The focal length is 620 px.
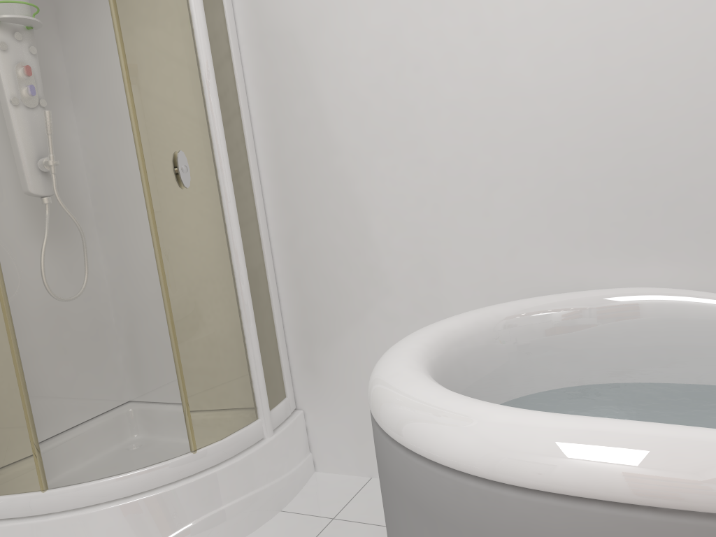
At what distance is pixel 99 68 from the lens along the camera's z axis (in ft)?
7.87

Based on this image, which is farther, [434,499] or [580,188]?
[580,188]

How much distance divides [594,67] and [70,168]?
6.44 ft

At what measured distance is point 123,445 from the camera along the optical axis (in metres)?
2.52

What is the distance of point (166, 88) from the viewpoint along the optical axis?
1.76m

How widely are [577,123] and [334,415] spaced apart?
4.09ft

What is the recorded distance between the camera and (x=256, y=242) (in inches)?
82.3

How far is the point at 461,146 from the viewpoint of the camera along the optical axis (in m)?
1.81

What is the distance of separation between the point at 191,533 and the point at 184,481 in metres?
0.15

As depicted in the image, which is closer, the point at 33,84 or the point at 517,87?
the point at 517,87

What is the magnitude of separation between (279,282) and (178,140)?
0.63 metres

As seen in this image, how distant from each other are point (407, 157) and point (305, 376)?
865 millimetres

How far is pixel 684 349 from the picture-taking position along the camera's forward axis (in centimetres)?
148

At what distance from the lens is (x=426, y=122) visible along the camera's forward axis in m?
1.85

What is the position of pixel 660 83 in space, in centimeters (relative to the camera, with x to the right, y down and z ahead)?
(76, -46, 155)

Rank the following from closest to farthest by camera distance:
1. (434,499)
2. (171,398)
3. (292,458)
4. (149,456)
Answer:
(434,499) → (292,458) → (149,456) → (171,398)

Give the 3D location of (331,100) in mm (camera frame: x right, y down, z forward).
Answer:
(-84, -537, 1980)

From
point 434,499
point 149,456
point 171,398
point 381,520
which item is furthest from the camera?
point 171,398

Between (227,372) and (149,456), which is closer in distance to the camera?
(227,372)

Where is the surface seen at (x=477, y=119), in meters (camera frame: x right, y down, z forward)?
(0.34, -0.43, 1.78)

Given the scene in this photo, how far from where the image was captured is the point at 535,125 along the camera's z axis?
1.71 metres

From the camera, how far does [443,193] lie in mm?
1862

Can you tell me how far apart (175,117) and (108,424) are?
135cm
